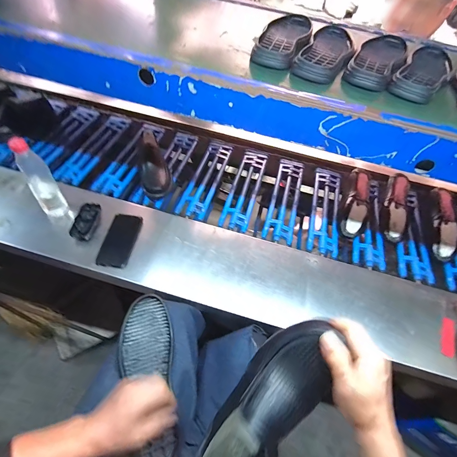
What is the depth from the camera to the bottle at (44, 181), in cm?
68.9
